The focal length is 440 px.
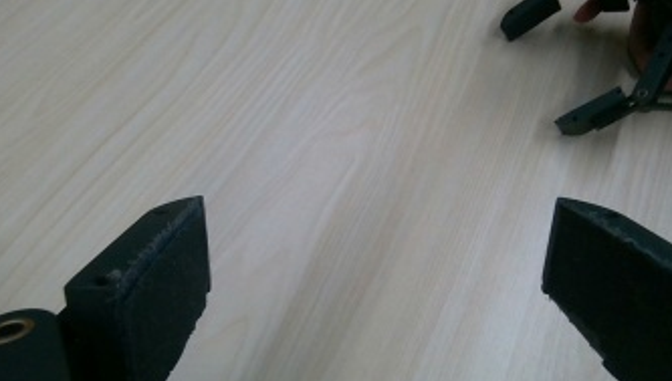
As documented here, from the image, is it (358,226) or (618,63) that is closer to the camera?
(358,226)

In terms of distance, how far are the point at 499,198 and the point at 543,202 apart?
28 mm

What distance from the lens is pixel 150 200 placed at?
0.828ft

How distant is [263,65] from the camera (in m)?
0.303

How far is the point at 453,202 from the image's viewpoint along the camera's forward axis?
0.263 m

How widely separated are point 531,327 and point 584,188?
0.326 ft

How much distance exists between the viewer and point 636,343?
71mm

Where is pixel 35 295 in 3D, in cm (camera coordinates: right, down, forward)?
(-15.6, 5.4, 22.6)

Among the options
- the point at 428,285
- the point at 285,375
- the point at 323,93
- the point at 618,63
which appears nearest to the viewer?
the point at 285,375

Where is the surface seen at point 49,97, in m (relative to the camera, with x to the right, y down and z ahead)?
(-0.185, -0.060, 0.283)

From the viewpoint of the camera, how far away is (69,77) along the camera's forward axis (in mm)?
291

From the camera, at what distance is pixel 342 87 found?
298mm

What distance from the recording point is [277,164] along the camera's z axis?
0.877 ft

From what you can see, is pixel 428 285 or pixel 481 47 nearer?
pixel 428 285

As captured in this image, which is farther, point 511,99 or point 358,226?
point 511,99

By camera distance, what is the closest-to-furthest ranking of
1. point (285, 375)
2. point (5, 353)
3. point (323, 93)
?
1. point (5, 353)
2. point (285, 375)
3. point (323, 93)

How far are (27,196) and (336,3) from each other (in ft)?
0.806

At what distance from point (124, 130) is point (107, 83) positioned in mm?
41

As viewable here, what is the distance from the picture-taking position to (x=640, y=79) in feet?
0.826

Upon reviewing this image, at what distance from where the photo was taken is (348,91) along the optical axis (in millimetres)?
297

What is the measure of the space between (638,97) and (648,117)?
0.219 ft

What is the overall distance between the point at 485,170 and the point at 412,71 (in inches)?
3.48

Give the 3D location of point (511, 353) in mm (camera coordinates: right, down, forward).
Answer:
(91, 85, 224)
